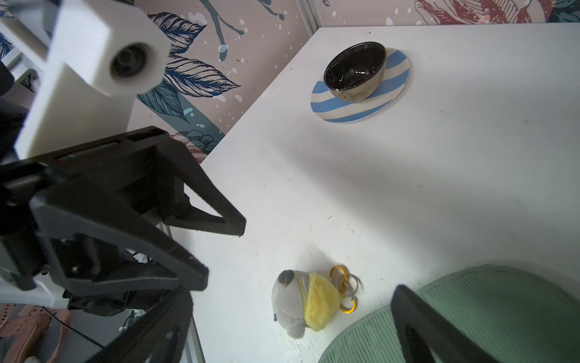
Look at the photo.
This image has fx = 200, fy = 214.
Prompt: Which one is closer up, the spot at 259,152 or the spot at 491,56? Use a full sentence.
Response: Weighing the spot at 259,152 against the spot at 491,56 for camera distance, the nearer is the spot at 491,56.

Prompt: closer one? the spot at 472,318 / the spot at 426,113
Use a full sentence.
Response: Between the spot at 426,113 and the spot at 472,318, the nearer to the camera turns out to be the spot at 472,318.

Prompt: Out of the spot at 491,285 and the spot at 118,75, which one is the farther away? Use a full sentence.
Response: As for the spot at 491,285 and the spot at 118,75, the farther away is the spot at 491,285.

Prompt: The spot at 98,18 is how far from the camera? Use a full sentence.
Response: From the lens, the spot at 98,18 is about 6.8 centimetres away.

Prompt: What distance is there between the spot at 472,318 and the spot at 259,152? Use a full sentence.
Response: The straight-line distance between the spot at 472,318 and the spot at 259,152 is 42.4 centimetres.

